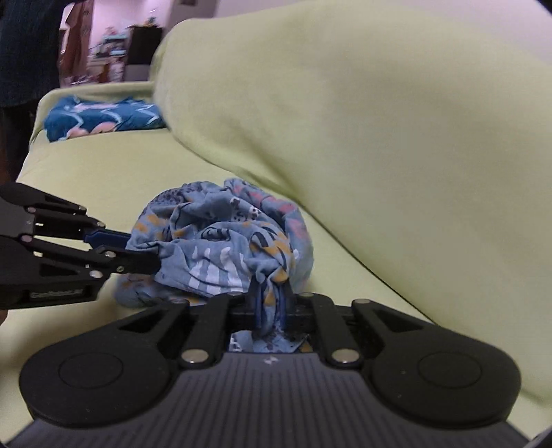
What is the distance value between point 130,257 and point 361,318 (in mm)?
141

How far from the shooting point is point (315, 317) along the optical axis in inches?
3.25

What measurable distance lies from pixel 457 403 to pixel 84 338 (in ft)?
0.30

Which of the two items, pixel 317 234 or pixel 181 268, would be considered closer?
pixel 181 268

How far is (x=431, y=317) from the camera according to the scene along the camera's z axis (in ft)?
0.99

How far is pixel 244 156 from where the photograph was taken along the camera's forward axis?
527 millimetres

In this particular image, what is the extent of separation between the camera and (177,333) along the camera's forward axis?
0.236ft

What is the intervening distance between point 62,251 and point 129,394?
121 mm

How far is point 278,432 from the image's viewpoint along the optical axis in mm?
35

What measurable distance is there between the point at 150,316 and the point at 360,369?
0.215 ft

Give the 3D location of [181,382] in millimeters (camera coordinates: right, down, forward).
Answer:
(-19, 34, 45)

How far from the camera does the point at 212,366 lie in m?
0.05

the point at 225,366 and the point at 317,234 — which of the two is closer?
the point at 225,366

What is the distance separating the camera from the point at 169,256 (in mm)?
174

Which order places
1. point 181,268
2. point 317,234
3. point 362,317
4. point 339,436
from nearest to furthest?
point 339,436
point 362,317
point 181,268
point 317,234

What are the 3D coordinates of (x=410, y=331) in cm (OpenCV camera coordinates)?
(4.1, 3.1, 6.2)

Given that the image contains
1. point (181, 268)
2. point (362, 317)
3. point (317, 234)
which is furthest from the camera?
point (317, 234)

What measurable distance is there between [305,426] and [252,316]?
0.06 meters

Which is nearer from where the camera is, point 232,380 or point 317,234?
point 232,380

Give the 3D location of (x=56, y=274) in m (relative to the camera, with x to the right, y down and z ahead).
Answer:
(-0.118, 0.028, 0.104)

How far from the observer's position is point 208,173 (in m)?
0.53

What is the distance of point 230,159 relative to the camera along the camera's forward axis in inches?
21.53

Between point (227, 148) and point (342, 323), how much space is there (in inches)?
20.64
